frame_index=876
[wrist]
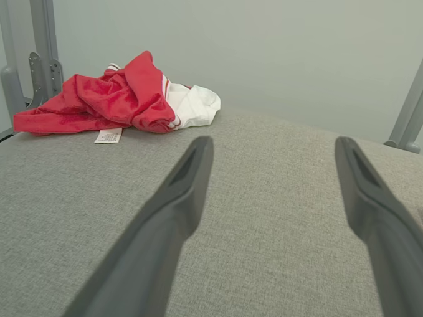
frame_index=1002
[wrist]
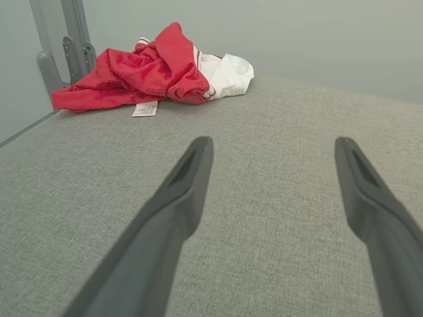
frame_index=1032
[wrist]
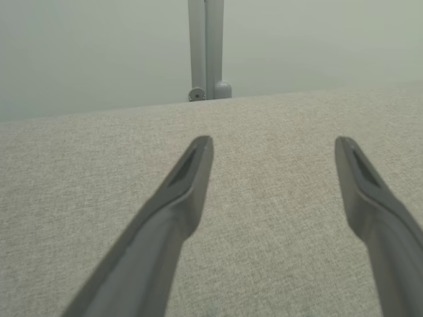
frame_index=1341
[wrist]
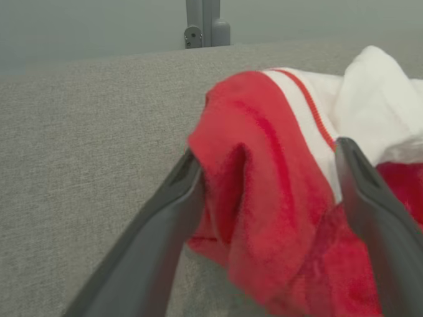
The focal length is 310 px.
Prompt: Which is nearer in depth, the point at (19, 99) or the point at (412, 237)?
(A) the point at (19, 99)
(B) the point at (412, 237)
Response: (B) the point at (412, 237)

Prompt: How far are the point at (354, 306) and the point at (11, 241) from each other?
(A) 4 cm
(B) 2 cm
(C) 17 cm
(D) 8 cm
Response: (C) 17 cm

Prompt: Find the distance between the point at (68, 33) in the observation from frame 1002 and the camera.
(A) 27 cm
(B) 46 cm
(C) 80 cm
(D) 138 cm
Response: (C) 80 cm

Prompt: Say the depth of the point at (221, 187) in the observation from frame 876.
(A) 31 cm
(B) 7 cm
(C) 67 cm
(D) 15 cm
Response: (A) 31 cm

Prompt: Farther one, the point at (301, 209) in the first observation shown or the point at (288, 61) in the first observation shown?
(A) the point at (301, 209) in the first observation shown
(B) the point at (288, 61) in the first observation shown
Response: (B) the point at (288, 61) in the first observation shown

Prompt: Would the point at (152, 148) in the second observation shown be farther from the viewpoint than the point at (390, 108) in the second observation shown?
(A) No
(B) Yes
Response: (A) No

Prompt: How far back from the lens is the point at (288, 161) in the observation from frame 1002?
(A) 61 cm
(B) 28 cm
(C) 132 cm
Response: (B) 28 cm

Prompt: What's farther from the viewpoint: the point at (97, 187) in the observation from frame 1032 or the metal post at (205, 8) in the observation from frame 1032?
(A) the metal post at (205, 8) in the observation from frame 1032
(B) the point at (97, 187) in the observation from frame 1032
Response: (A) the metal post at (205, 8) in the observation from frame 1032

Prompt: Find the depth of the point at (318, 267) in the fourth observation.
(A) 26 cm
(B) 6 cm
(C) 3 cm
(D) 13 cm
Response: (D) 13 cm

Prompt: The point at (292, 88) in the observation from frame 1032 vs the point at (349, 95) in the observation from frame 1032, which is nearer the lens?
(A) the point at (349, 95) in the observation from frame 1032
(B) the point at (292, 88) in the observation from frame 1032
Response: (A) the point at (349, 95) in the observation from frame 1032

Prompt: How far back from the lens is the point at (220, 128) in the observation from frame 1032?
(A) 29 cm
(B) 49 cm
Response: (A) 29 cm

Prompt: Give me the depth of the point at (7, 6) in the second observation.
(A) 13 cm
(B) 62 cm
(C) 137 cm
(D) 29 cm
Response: (B) 62 cm

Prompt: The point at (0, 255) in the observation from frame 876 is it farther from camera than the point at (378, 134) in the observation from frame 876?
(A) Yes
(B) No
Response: (B) No

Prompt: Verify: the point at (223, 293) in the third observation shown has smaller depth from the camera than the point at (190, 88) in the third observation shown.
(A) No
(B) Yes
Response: (B) Yes

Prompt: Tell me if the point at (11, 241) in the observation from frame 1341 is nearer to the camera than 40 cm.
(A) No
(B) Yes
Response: (B) Yes

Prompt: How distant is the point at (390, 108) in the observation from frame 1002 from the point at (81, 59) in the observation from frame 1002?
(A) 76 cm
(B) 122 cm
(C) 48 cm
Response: (A) 76 cm

